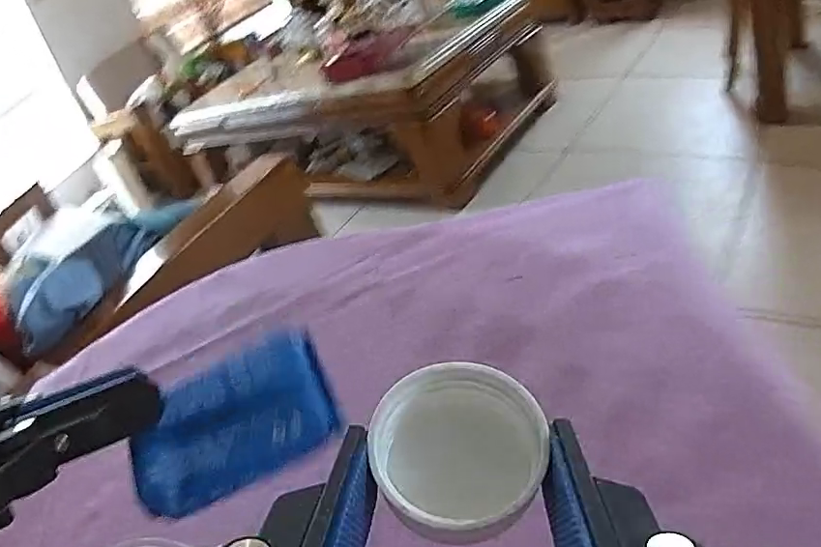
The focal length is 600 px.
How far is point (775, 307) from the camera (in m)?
1.11
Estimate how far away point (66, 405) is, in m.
0.16
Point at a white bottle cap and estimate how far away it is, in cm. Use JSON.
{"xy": [459, 468], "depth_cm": 10.8}
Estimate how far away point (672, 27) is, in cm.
243.4
